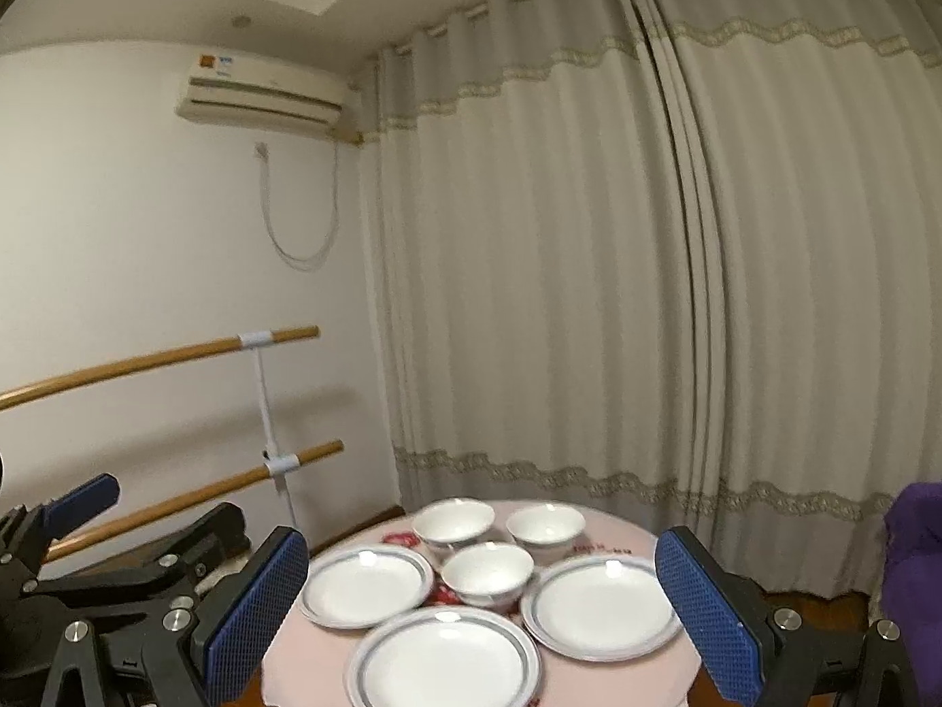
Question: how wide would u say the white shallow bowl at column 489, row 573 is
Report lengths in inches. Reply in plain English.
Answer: The width of the white shallow bowl at column 489, row 573 is 4.6 inches.

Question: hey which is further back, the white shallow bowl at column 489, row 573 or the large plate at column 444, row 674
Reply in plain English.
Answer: Ranking the white shallow bowl at column 489, row 573 and the large plate at column 444, row 674 by depth, the farther comes out as the white shallow bowl.

